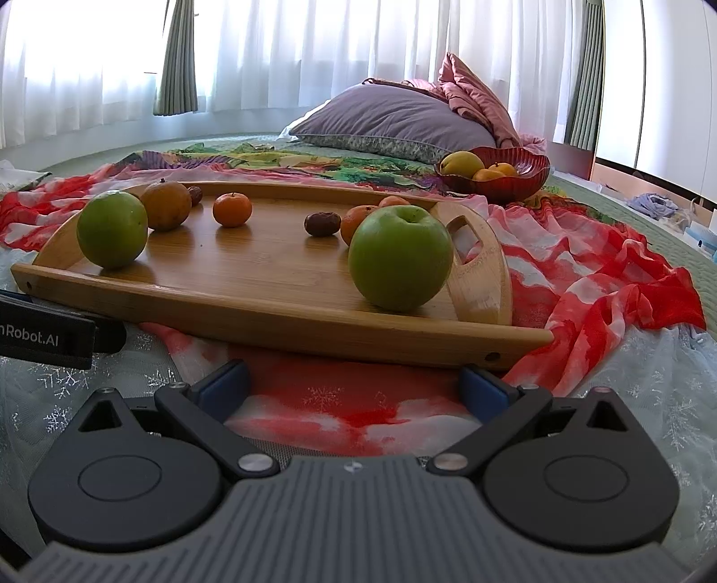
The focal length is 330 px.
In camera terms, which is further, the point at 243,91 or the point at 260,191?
the point at 243,91

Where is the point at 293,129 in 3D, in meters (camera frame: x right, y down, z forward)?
(-0.203, -0.523, 1.025)

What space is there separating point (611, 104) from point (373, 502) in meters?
1.826

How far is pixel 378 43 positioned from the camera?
4.347ft

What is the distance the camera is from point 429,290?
6.67 inches

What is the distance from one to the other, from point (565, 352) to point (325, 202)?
0.949 ft

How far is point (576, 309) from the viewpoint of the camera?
0.196 meters

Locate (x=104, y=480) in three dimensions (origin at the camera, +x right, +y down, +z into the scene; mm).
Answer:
(-46, 36, 41)

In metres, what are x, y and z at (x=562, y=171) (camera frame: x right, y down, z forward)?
(1.115, -0.609, 1.462)

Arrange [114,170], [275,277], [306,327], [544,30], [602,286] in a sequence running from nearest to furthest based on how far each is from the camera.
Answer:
[306,327], [275,277], [602,286], [114,170], [544,30]

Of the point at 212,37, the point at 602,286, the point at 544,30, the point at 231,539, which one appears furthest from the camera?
the point at 212,37

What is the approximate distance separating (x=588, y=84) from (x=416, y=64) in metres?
0.928

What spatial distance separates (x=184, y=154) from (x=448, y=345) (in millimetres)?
703

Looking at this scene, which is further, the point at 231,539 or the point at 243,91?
the point at 243,91

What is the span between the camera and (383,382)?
0.145m

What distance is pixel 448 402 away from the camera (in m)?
0.134

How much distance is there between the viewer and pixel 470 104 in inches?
36.36

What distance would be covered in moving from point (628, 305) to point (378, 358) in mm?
209

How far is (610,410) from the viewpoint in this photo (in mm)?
66

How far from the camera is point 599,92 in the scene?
1138mm

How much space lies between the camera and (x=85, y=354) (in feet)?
0.309

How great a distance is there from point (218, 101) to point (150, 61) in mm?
488

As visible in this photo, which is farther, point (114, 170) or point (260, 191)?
point (114, 170)
